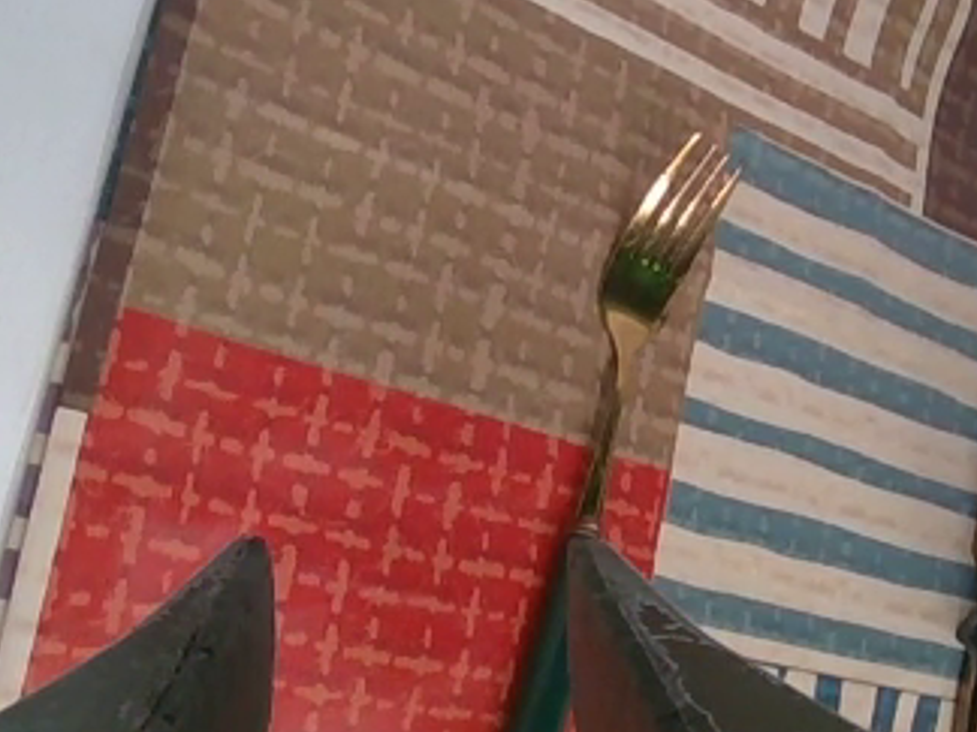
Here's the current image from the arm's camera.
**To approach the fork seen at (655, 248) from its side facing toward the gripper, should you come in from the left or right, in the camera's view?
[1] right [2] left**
[2] left

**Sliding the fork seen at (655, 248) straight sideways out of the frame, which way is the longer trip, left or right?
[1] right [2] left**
[2] left

